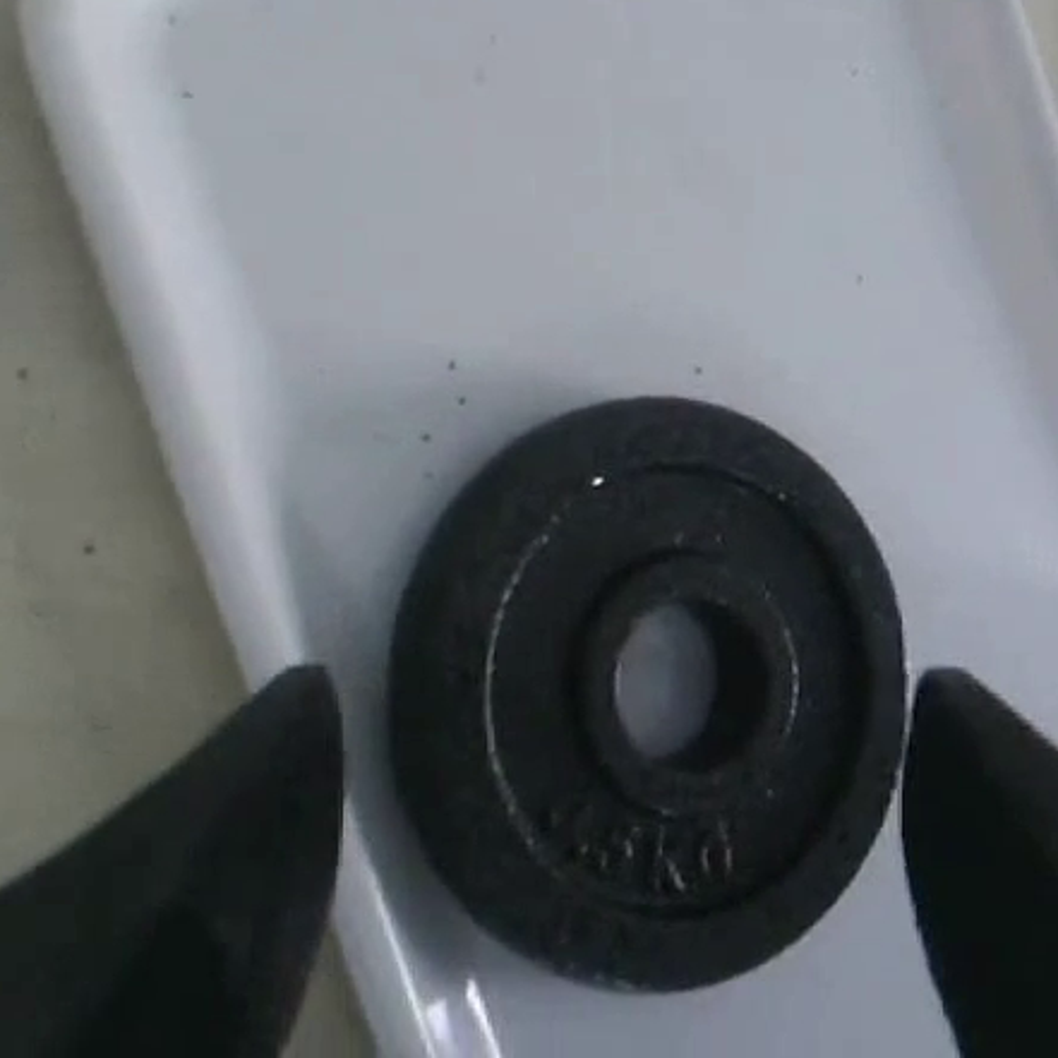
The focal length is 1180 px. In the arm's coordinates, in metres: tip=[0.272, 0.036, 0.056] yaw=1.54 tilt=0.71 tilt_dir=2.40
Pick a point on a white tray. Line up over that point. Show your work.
White tray: pixel (435, 181)
Spot straight below the gripper: (430, 706)
Error right in the image ≈ 0.001 m
Error up in the image ≈ 0.084 m
Image right, in the arm's axes = (cos(yaw), sin(yaw)) = (cos(1.54), sin(1.54)) = (0.031, 1.000)
Image up, in the arm's axes = (-sin(yaw), cos(yaw)) = (-1.000, 0.031)
Move = error right * image right + error up * image up = 0.001 * (0.031, 1.000) + 0.084 * (-1.000, 0.031) = (-0.084, 0.004) m
Goal = tip + move = (0.272, 0.036) + (-0.084, 0.004) = (0.188, 0.040) m
Distance to move = sqrt((-0.084)^2 + 0.004^2) = 0.084 m
Lined up to begin with (within 0.02 m)? 0.084 >= 0.02, so no
